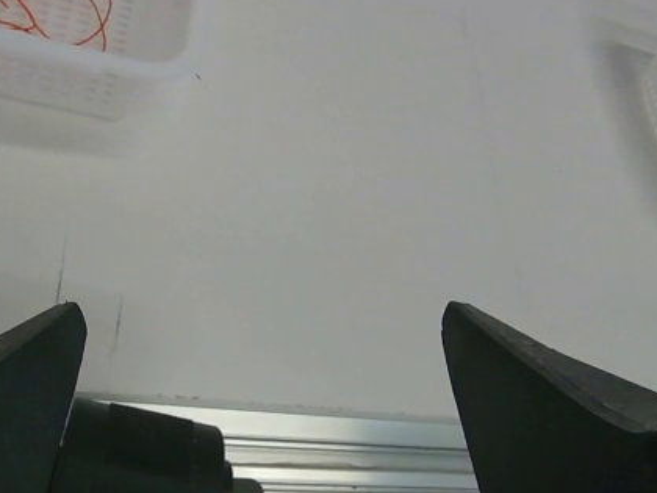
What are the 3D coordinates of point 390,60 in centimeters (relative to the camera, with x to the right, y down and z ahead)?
(6.0, -18.5, 61.7)

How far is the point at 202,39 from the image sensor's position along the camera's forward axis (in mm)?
395

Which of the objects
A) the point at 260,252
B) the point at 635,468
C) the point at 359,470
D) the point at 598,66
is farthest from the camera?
the point at 598,66

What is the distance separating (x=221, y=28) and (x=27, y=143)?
0.208 metres

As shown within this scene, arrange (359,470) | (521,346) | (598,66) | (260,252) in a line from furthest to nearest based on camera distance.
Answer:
(598,66)
(260,252)
(359,470)
(521,346)

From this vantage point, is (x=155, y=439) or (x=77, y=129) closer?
(x=155, y=439)

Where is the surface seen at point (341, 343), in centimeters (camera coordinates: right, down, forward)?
(0.9, 7.2, 46.3)

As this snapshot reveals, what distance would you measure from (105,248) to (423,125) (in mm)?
325

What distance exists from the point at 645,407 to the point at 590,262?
22.22 inches

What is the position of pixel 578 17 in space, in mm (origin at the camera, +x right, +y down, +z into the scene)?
(310, -286, 793)

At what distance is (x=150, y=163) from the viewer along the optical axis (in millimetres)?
458

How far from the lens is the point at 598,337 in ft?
1.882

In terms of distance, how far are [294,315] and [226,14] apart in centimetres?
28.8

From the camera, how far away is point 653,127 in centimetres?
75.4

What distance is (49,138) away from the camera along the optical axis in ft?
1.417

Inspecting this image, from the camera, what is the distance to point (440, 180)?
0.574 meters

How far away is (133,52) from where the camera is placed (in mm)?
488

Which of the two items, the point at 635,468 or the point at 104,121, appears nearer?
the point at 635,468

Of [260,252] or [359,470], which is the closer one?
[359,470]

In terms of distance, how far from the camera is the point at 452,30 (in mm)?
678

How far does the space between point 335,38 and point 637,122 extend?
38.5 centimetres

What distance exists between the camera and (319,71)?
22.46 inches

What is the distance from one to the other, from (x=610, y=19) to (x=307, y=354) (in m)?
0.654
